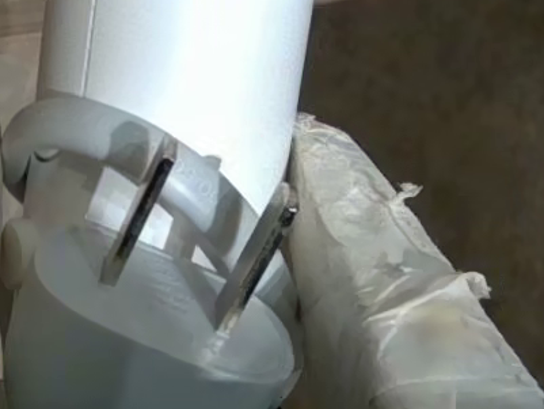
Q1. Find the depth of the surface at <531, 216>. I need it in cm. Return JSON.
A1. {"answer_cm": 45}

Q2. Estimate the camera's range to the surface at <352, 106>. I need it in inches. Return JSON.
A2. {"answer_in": 21}

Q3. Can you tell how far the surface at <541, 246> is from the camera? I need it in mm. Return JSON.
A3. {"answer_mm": 447}

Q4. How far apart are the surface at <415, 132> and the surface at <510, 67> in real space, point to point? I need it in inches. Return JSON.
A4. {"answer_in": 3}

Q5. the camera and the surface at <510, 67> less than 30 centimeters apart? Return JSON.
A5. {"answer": false}

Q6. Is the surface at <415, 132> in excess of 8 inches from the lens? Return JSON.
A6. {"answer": true}

